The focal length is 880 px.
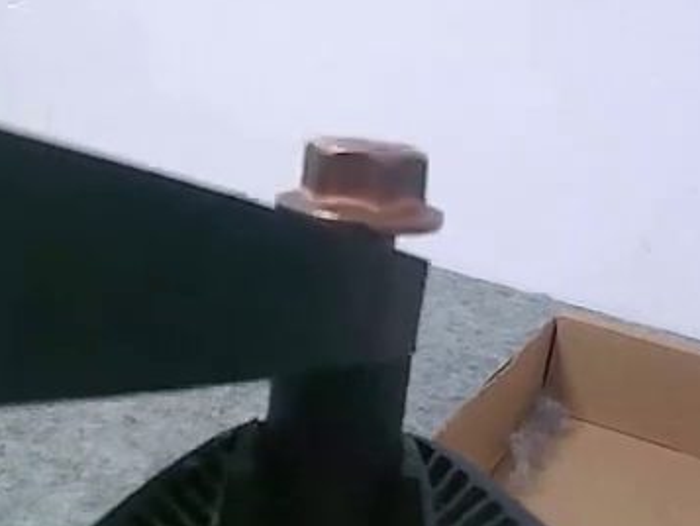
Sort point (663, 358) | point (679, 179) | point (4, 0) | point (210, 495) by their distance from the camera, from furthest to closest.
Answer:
1. point (4, 0)
2. point (679, 179)
3. point (663, 358)
4. point (210, 495)

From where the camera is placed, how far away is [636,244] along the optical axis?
1.476 feet

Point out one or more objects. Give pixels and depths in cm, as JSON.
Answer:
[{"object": "black sleeve", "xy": [332, 468], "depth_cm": 11.6}]

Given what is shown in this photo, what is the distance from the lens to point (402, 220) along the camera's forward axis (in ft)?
0.383

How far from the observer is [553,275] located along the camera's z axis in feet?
1.558

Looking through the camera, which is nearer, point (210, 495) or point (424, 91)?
point (210, 495)

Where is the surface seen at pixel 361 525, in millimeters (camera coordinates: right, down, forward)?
(2, 35, 118)

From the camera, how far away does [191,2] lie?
21.55 inches

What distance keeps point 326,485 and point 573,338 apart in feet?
0.818

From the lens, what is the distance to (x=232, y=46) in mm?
540

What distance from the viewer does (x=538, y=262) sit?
0.477 metres

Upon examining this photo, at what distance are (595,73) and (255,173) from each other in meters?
0.218

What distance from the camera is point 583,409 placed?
13.98 inches

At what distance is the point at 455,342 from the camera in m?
0.420

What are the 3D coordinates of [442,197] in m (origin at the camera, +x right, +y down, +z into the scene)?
(0.052, -0.037, 0.495)

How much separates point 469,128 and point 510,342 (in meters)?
0.125

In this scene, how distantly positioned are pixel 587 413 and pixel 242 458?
0.263 metres

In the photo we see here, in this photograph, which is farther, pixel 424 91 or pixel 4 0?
pixel 4 0
